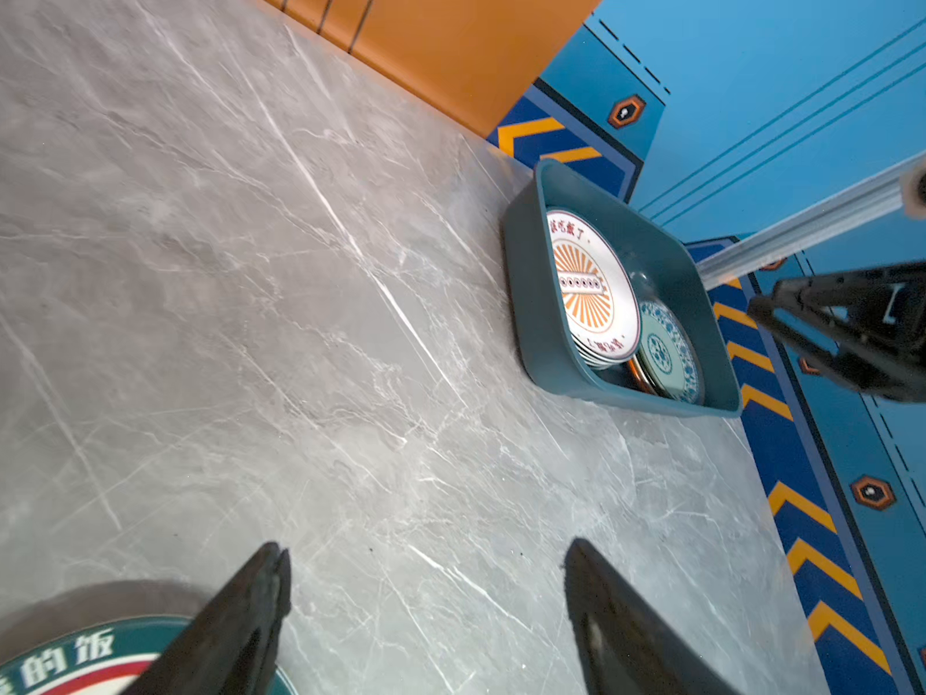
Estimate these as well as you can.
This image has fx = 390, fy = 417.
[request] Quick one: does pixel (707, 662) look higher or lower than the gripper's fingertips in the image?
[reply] Pixel (707, 662) is lower in the image.
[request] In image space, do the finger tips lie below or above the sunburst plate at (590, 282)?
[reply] In the photo, the finger tips are below the sunburst plate at (590, 282).
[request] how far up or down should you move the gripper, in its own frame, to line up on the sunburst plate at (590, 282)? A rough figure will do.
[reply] Move the gripper 0.06 m down.
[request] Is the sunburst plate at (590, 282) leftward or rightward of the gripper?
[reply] Hmm, right.
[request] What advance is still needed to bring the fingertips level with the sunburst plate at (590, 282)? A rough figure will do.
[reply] Around 0.38 m to go.
